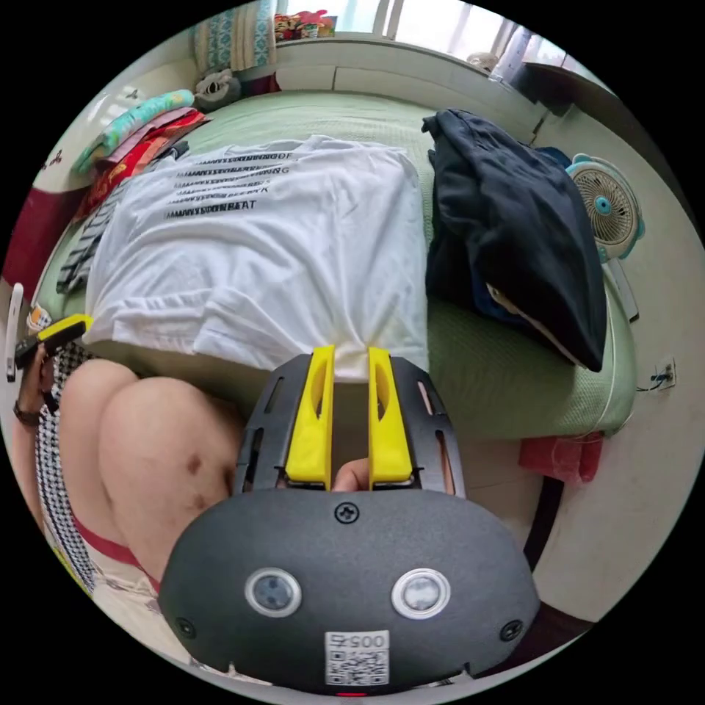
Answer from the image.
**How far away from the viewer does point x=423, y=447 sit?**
Point x=423, y=447 sits about 0.066 metres away.

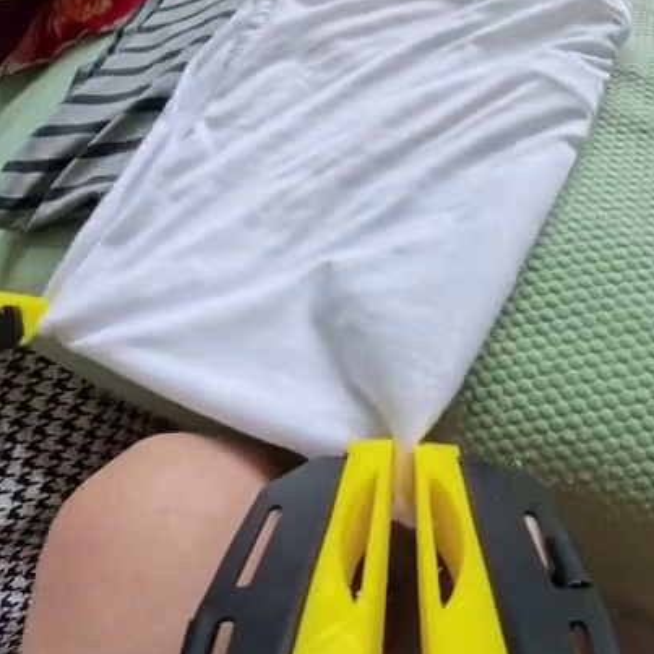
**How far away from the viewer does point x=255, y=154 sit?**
Point x=255, y=154 sits about 0.260 metres away.

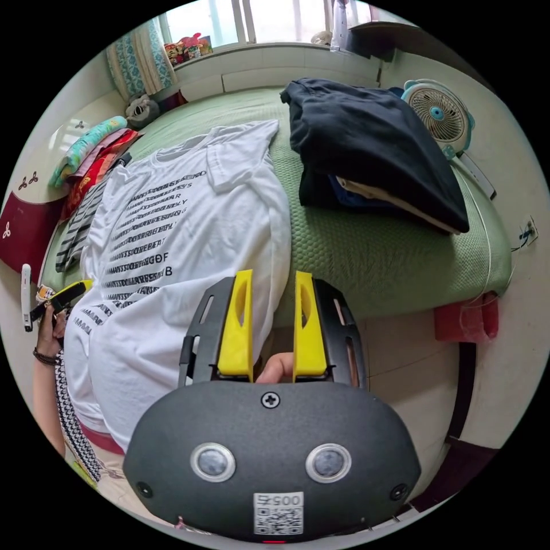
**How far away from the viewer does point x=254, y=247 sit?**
Point x=254, y=247 sits about 0.174 metres away.

